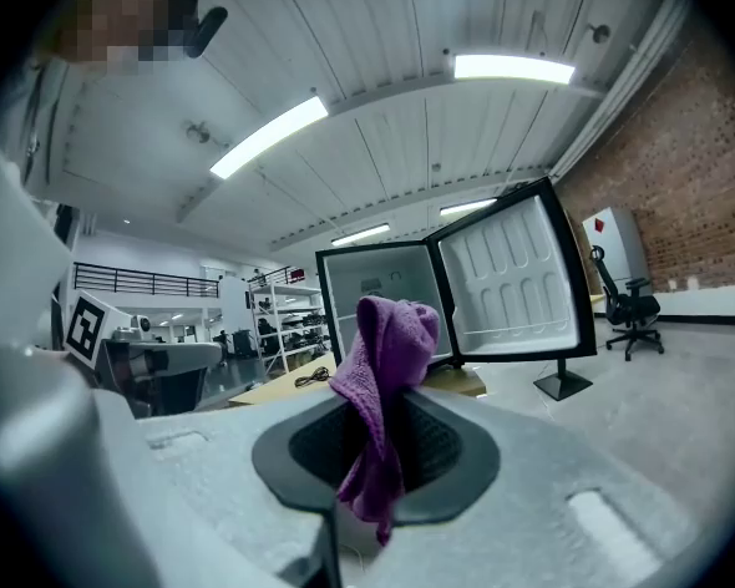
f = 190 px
Q1. How far does the camera sit from the surface at (x=298, y=191)?
A1. Around 7.9 feet.

Q2. Depth-wise, which is further back, the surface at (x=364, y=231) or the crumpled purple cloth seen at (x=386, y=379)?
A2. The surface at (x=364, y=231).

Q3. Taking 0.2 feet as the threshold, is the surface at (x=411, y=369) beyond it from the camera?
A3. Yep.

Q4. I want to know how far the surface at (x=403, y=295) is from the camera.
A4. Around 2.7 feet.

